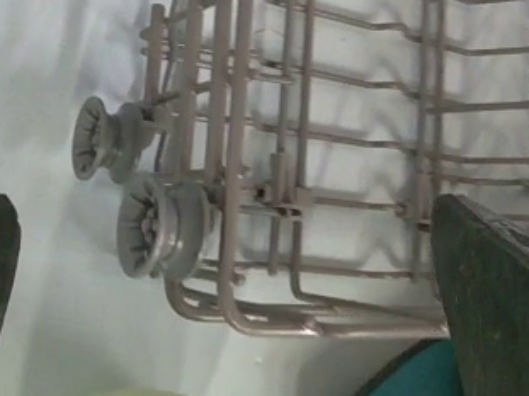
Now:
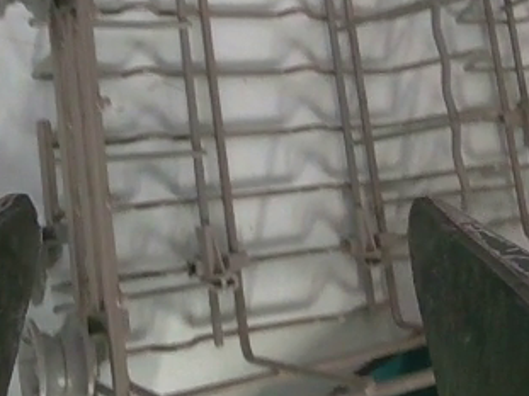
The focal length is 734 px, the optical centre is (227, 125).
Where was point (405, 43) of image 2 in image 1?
[486, 29]
